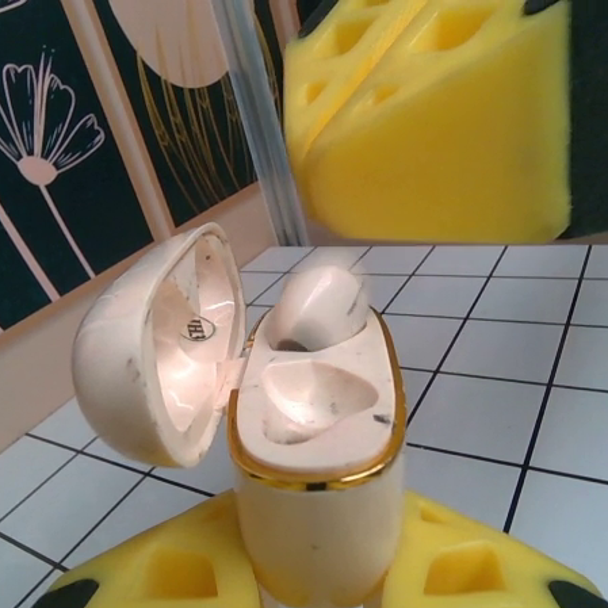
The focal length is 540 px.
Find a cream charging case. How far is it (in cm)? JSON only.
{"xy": [309, 515], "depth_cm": 5.8}
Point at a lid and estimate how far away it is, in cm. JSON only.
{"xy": [169, 355], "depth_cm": 8.1}
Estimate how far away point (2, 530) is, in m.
0.460
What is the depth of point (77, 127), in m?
0.618
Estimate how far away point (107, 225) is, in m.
0.662
